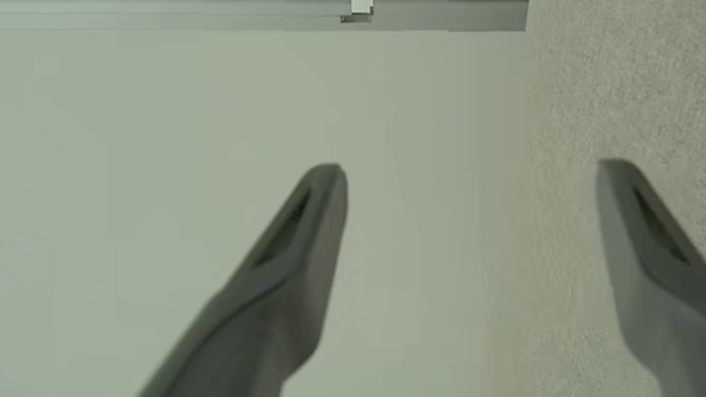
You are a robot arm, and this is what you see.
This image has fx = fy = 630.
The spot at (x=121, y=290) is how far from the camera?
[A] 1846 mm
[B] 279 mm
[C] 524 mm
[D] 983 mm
D

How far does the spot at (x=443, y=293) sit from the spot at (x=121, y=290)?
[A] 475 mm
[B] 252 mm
A

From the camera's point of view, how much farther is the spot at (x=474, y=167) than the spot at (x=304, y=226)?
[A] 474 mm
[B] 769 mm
B

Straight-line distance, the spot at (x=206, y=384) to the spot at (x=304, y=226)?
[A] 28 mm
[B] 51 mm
A

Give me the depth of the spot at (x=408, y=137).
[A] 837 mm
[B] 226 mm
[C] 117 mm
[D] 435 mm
A

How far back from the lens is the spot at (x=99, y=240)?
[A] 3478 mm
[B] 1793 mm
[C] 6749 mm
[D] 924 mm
D

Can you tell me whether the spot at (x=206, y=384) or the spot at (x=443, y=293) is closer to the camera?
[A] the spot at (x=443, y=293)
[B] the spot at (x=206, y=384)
B

